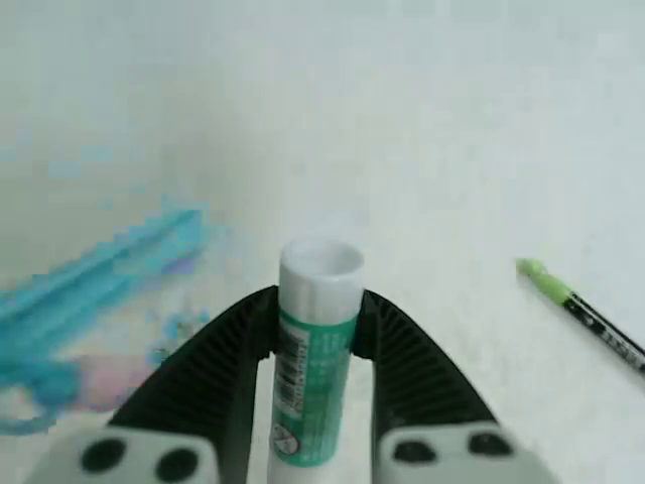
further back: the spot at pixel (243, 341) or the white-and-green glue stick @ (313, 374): The white-and-green glue stick @ (313, 374)
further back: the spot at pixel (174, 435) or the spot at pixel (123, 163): The spot at pixel (123, 163)
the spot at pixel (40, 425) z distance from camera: 288 millimetres
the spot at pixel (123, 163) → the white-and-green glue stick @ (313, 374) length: 246 millimetres
